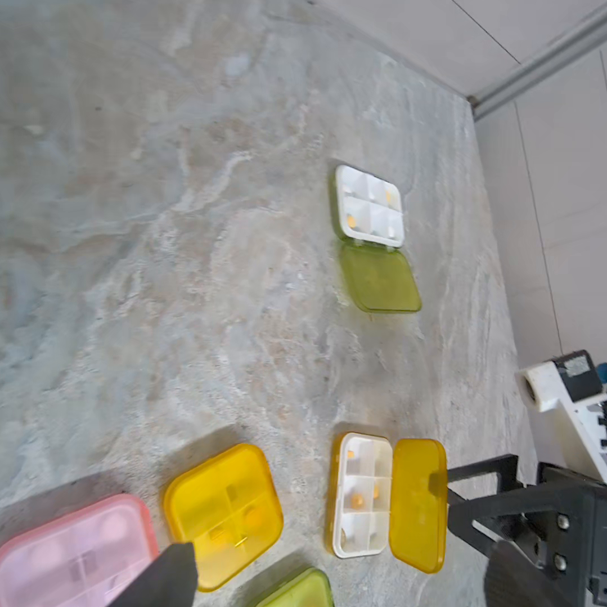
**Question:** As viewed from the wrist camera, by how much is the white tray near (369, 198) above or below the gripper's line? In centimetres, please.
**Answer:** That's 3.6 cm up, gripper frame.

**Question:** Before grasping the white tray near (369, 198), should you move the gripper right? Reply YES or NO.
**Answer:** YES

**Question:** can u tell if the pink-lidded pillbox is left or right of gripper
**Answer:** That's left.

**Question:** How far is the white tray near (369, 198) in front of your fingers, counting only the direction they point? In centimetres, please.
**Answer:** Looks like 33.9 cm.

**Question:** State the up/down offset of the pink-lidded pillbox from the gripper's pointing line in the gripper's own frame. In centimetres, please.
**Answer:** Approximately 9.7 cm down.

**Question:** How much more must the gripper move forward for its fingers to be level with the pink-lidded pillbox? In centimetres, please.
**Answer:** 6.0 cm along the approach axis.

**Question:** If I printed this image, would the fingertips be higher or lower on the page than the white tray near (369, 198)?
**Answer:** In the image, the fingertips appear lower than the white tray near (369, 198).

